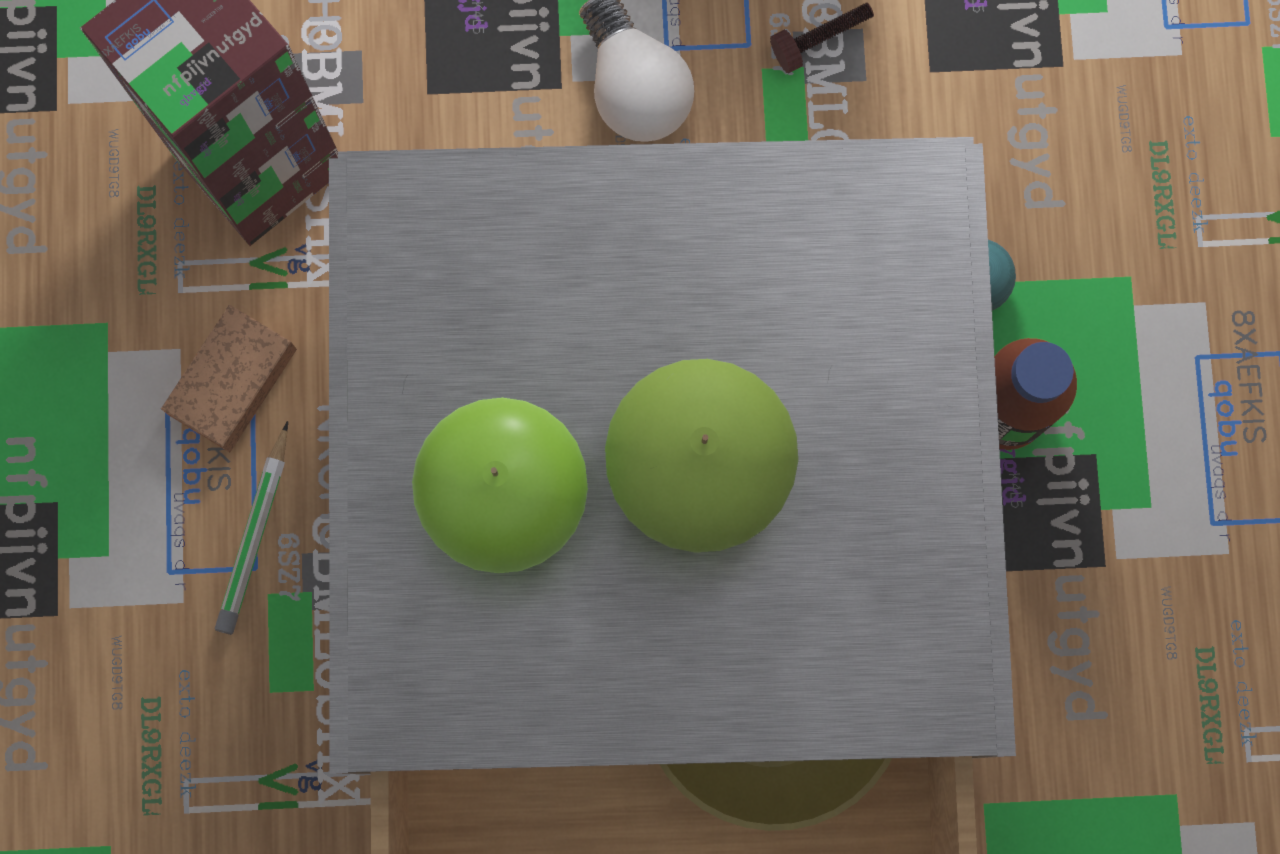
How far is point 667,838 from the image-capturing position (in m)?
1.034

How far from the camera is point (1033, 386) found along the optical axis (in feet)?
3.586

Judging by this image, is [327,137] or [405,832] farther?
[327,137]

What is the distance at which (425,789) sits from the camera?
3.405 ft

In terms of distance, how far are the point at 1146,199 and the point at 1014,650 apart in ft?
0.903

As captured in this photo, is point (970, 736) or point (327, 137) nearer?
point (970, 736)

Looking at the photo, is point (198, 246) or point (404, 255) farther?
point (198, 246)

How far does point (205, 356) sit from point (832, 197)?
403 mm

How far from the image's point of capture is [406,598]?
36.81 inches

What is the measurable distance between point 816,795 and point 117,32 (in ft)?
1.645

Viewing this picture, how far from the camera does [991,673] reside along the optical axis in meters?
0.931

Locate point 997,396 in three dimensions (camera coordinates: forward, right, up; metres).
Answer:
(1.122, 0.190, 0.016)

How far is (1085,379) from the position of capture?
1.209 m

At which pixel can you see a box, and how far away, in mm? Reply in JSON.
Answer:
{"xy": [221, 102], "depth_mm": 1019}

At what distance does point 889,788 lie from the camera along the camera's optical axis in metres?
1.039

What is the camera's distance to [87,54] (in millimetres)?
1238

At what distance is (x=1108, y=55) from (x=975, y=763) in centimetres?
42.2

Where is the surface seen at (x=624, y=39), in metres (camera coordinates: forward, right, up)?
(1.194, -0.009, 0.220)
